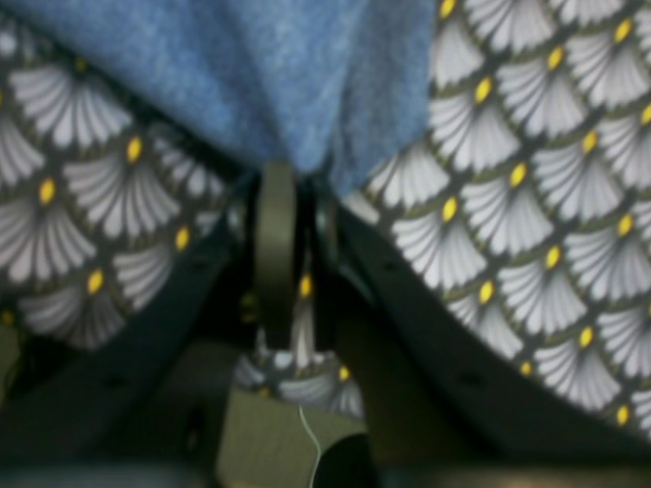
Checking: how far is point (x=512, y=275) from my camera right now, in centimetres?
14.4
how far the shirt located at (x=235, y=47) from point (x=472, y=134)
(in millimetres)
78
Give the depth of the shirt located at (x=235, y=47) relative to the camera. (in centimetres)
10.2
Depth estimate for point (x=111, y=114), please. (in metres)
0.117
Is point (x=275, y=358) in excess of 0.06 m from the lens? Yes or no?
yes
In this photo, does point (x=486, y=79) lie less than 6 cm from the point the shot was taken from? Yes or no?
no
